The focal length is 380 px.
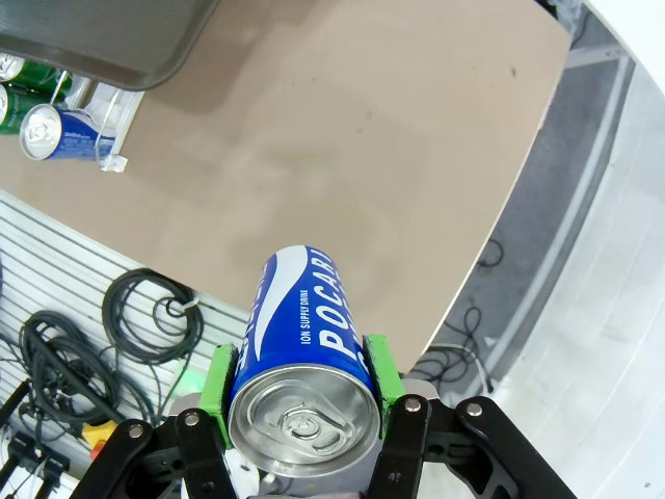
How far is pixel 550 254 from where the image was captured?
1.57 meters

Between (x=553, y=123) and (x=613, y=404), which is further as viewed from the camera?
(x=553, y=123)

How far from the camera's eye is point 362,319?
0.49 m

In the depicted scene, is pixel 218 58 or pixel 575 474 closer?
pixel 218 58

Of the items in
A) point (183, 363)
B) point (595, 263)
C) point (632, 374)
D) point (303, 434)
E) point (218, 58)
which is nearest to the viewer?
point (303, 434)

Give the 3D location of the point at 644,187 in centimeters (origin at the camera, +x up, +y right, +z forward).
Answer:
(31.0, 134.5, 119.9)

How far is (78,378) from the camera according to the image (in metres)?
0.55

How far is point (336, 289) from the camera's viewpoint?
6.51 inches

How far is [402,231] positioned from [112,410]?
2.001 ft

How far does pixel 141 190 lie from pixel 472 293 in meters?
1.44

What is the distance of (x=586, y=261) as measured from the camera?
4.732 feet

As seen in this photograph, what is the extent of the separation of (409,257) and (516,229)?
1256mm

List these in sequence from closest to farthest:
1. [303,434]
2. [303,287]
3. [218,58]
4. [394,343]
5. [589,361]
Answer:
1. [303,434]
2. [303,287]
3. [218,58]
4. [394,343]
5. [589,361]

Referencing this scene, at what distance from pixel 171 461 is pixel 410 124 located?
44.1cm

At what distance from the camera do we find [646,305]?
105.1 cm

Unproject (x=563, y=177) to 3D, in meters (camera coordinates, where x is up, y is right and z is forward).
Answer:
(0.381, 1.067, 1.486)

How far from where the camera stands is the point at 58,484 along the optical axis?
56.2cm

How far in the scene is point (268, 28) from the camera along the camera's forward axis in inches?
15.17

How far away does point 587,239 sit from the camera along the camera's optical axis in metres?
1.47

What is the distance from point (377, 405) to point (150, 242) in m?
0.40

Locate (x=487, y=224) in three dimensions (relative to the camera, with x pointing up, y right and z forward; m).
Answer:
(0.049, 0.214, 0.489)

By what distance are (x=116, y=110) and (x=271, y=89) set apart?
18.7 centimetres
